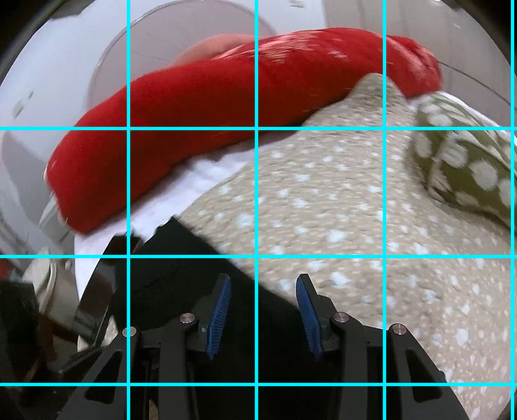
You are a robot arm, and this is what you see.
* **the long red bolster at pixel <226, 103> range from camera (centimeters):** 24.6
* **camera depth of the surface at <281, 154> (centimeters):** 27.4
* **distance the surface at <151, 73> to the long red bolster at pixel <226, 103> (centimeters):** 13.5
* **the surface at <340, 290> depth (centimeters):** 15.0
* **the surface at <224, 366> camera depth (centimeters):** 11.2
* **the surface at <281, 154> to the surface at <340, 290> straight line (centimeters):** 20.6
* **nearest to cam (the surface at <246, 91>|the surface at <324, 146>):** surface at <246, 91>
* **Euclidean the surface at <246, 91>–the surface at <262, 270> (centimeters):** 24.9
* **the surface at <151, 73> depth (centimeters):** 19.6
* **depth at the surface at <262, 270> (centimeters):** 17.6
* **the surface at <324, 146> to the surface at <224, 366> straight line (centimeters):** 30.7
